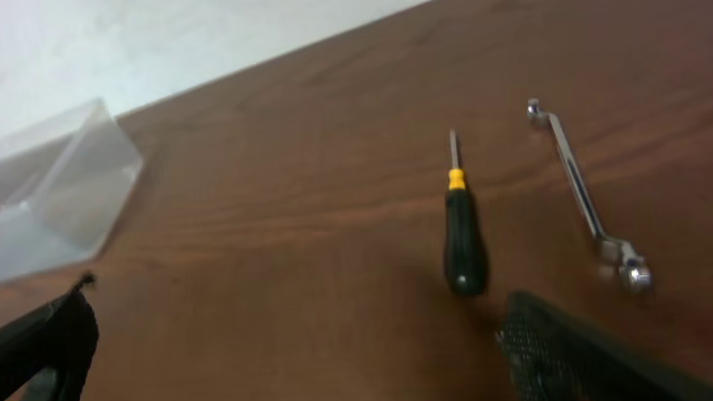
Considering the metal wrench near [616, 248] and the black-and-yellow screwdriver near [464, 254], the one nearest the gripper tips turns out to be the black-and-yellow screwdriver.
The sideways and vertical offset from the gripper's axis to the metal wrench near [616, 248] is 175 mm to the right and 61 mm down.
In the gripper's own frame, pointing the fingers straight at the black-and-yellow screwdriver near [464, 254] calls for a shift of 100 mm to the right and 77 mm down.
